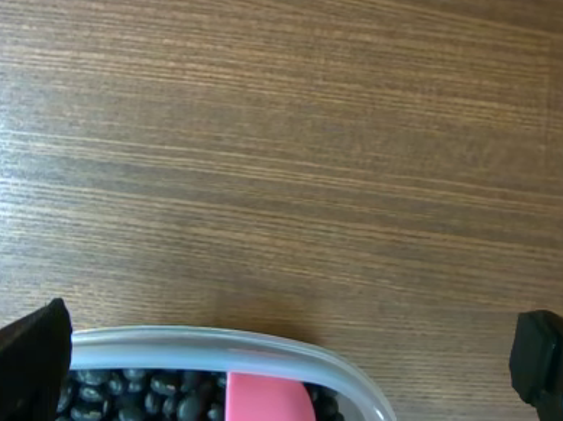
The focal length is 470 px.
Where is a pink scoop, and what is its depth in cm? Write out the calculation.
Location: (264, 398)
Endpoints: (226, 397), (308, 397)
Apparent span = 308 - 226 = 82 px
Real span ~ 3.1 cm
Distance = focal length * real span / apparent span = 470 * 3.1 / 82 = 17.8 cm
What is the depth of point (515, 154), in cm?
25.3
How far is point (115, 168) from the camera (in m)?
0.24
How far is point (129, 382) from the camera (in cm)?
18.0
